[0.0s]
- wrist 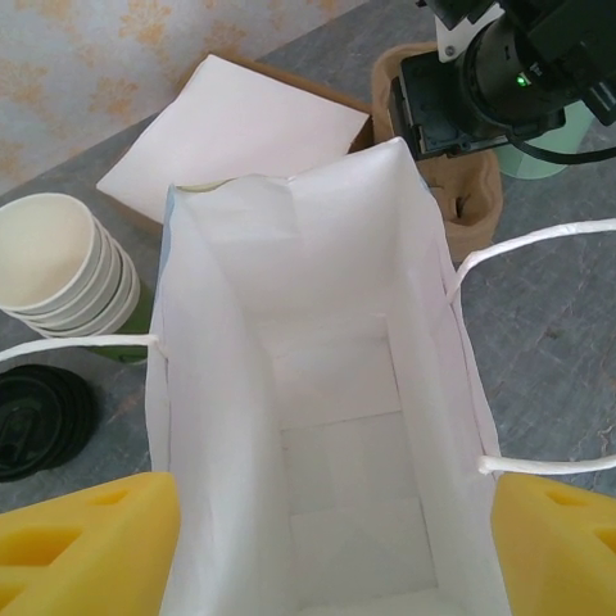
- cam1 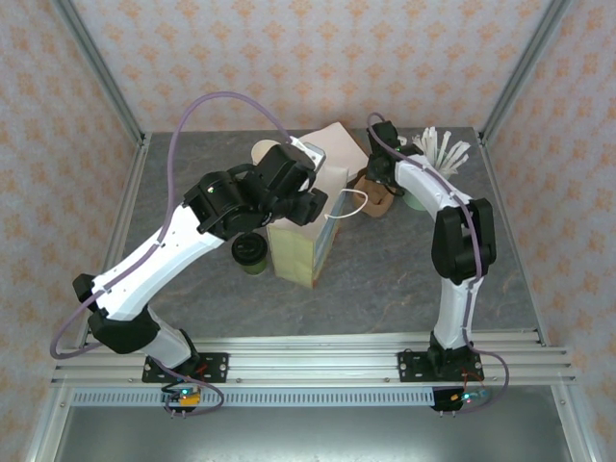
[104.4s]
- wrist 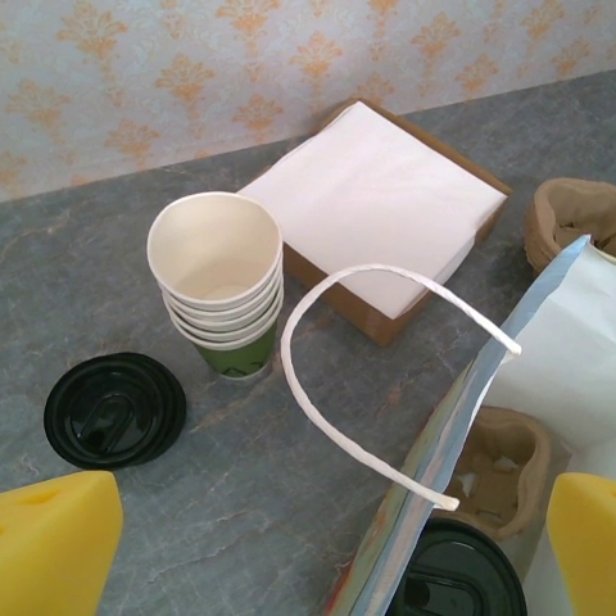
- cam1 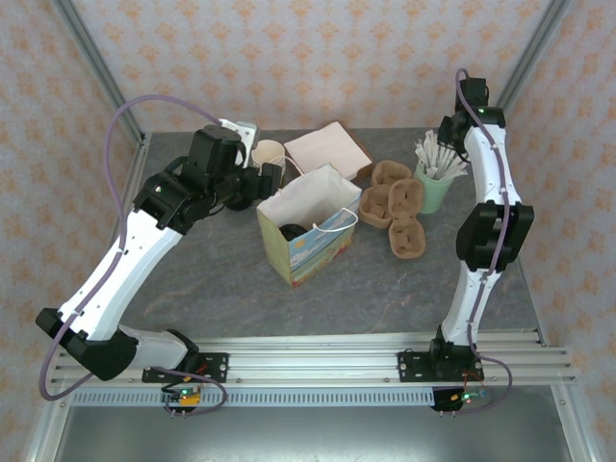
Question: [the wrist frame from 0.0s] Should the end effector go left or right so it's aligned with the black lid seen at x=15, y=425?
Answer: left

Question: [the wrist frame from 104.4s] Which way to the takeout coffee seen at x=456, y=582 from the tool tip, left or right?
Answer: right

